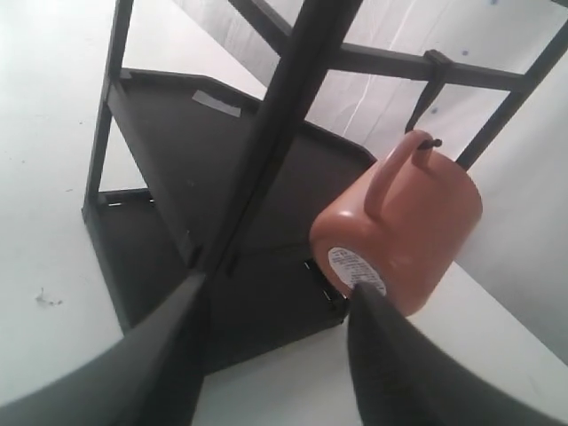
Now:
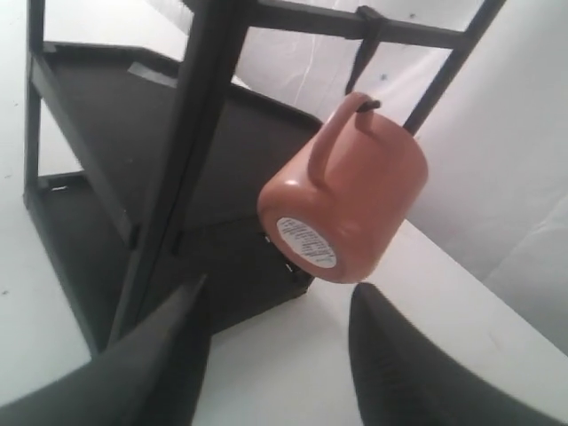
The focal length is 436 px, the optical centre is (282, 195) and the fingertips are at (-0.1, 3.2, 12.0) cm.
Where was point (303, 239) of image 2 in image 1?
[354, 269]
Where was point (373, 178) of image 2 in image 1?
[427, 214]
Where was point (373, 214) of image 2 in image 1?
[425, 249]
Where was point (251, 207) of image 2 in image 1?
[302, 234]
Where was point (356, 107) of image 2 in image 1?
[416, 145]
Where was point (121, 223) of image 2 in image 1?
[182, 243]
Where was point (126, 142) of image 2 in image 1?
[189, 165]
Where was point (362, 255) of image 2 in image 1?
[412, 289]
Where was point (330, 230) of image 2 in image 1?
[382, 262]
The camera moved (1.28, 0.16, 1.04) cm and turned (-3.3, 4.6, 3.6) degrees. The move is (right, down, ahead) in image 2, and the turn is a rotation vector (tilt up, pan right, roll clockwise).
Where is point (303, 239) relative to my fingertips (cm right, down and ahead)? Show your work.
Same point in image 1: (354, 269)
Lens distortion: small
With the camera's turn undone = (354, 269) rotated by (3.3, -4.6, -3.6) degrees = (322, 239)
Disparity in x = 322 - 303 = 19 px
Pixels from centre = 322 - 282 = 40 px
Depth = (focal length * move right - pixels from centre * move ahead) / disparity = (436 * 1.28 - 40 * 1.04) / 19 = (558.08 - 41.6) / 19 = 516.48 / 19 = 27.2 cm
Right of the camera = (x - centre x) * depth / focal length = (303 - 282) * 27.2 / 436 = 1.3 cm
Down from the camera = (y - centre y) * depth / focal length = (239 - 195) * 27.2 / 436 = 2.7 cm
Offset = (right, down, depth) - fingertips = (1.3, 2.7, 27.2) - (-0.1, 3.2, 12.0) = (1.4, -0.5, 15.2) cm
Between the fingers? no
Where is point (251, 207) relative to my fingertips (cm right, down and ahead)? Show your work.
Same point in image 1: (302, 234)
Lens distortion: small
With the camera's turn undone = (302, 234) rotated by (3.3, -4.6, -3.6) degrees = (269, 209)
Disparity in x = 269 - 251 = 18 px
Pixels from centre = 269 - 282 = -13 px
Depth = (focal length * move right - pixels from centre * move ahead) / disparity = (436 * 1.28 - (-13) * 1.04) / 18 = (558.08 - (-13.52)) / 18 = 571.6 / 18 = 31.8 cm
Right of the camera = (x - centre x) * depth / focal length = (251 - 282) * 31.8 / 436 = -2.3 cm
Down from the camera = (y - centre y) * depth / focal length = (207 - 195) * 31.8 / 436 = 0.9 cm
Offset = (right, down, depth) - fingertips = (-2.3, 0.9, 31.8) - (-0.1, 3.2, 12.0) = (-2.2, -2.3, 19.8) cm
Between the fingers? no
